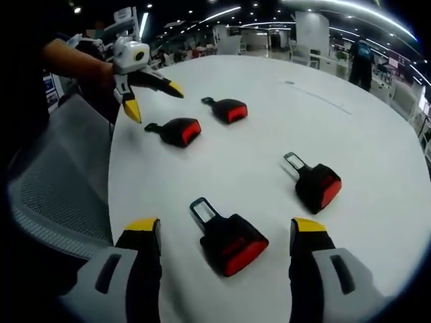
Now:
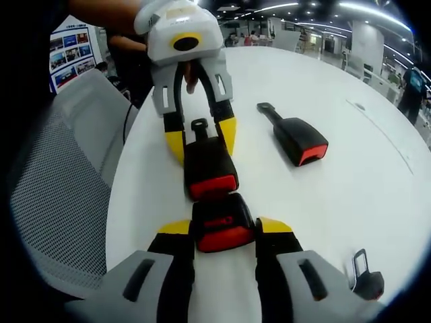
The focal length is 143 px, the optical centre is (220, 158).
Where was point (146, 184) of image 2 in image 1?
[134, 160]
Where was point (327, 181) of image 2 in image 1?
[253, 126]
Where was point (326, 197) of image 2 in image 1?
[253, 134]
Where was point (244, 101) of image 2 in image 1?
[191, 100]
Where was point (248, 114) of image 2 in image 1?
[195, 107]
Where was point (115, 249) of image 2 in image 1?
[117, 208]
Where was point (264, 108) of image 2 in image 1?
[206, 100]
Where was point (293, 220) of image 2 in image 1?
[231, 148]
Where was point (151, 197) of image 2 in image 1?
[139, 164]
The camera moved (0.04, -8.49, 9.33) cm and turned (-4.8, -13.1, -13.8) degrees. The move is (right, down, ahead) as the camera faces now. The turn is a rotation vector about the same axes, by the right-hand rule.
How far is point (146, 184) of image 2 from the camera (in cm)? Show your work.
In image 1: (134, 160)
Lens distortion: too large to triangulate
Depth ≈ 17.2 cm
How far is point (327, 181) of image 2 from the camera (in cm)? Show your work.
In image 1: (253, 126)
Lens distortion: too large to triangulate
Depth ≈ 13.8 cm
